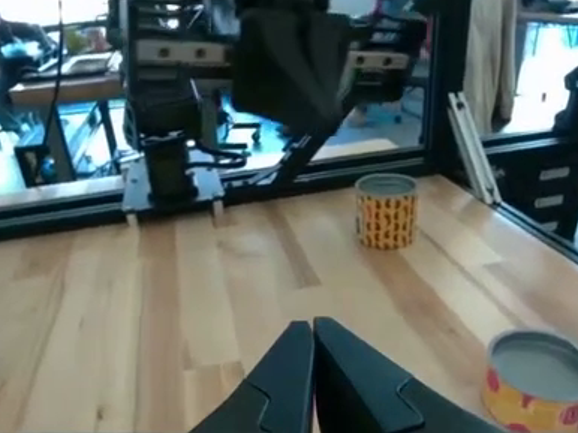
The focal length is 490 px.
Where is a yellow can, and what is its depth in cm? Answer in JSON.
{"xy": [387, 198], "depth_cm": 46.9}
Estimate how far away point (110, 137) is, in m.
2.77
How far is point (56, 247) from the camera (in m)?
0.56
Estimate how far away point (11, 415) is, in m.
0.34
